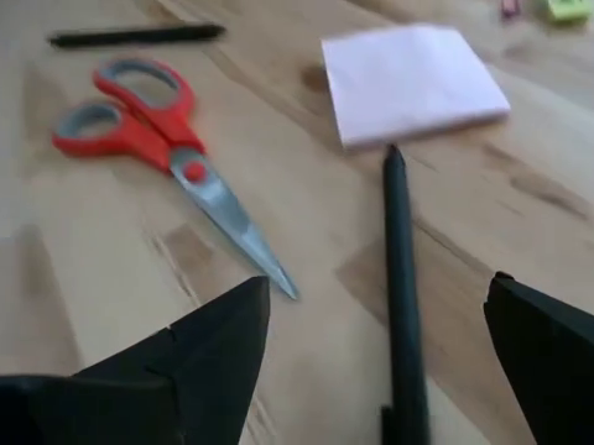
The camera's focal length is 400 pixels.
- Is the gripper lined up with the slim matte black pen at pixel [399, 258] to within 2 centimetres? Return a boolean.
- true
